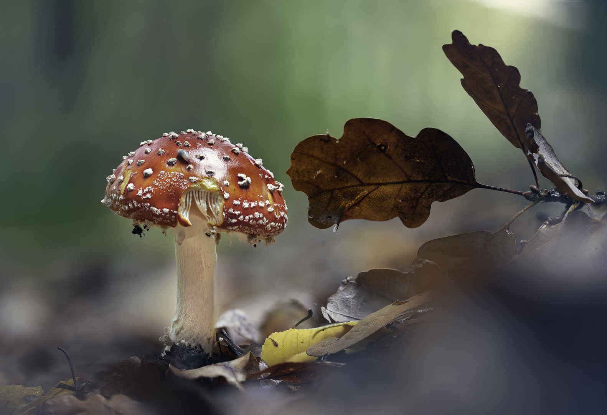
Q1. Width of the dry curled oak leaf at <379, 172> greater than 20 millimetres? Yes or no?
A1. Yes

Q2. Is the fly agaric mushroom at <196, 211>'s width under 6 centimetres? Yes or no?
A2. No

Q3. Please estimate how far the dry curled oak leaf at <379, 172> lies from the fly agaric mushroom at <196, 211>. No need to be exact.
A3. ~10 centimetres

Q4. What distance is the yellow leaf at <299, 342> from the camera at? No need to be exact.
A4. ~18 centimetres

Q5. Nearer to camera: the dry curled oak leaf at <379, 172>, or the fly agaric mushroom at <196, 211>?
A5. The dry curled oak leaf

